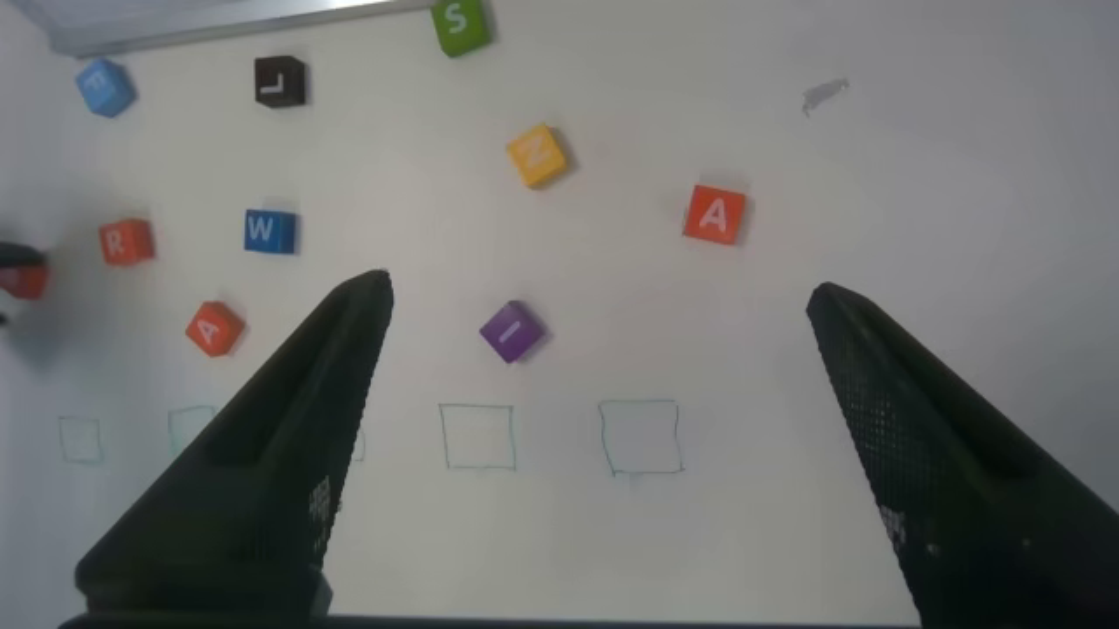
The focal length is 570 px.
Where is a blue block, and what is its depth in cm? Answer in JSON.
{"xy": [102, 79], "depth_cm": 41.6}
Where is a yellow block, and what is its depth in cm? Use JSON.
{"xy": [537, 158], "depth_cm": 35.2}
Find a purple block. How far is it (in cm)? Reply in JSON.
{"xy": [511, 331], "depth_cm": 36.3}
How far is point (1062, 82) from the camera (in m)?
0.305
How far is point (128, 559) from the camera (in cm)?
6.6
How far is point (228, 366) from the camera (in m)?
0.429
